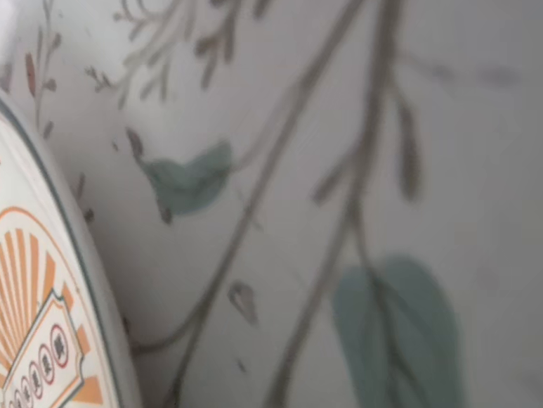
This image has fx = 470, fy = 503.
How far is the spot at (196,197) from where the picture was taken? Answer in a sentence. From where the picture was taken, the spot at (196,197) is about 7.8 cm away.
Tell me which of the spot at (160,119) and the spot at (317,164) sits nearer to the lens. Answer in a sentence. Of the spot at (160,119) and the spot at (317,164), the one in front from the camera's view is the spot at (317,164).
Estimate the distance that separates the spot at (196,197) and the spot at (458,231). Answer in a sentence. Measured in 3D, the distance from the spot at (196,197) to the spot at (458,231) is 4.1 cm.
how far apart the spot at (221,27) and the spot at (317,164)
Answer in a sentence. The 3D distance between the spot at (221,27) and the spot at (317,164) comes to 2.5 cm.
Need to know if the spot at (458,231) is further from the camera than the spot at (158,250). Nope.
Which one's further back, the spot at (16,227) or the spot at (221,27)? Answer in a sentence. Given the spot at (16,227) and the spot at (221,27), the farther one from the lens is the spot at (16,227).
